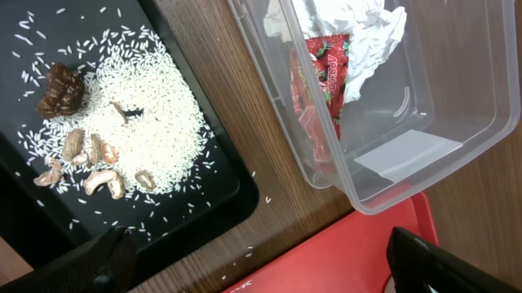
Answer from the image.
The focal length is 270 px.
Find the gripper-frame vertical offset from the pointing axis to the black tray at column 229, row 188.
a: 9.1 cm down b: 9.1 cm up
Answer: a
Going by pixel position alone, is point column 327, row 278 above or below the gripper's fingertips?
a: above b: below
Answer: b
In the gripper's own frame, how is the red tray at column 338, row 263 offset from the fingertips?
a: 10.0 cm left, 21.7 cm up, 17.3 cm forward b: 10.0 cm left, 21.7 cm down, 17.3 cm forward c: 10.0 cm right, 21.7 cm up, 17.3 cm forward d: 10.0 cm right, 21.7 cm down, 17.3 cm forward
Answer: d
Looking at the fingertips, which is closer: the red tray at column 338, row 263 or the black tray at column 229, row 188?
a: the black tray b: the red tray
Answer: a
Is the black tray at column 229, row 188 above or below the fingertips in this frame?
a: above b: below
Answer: a
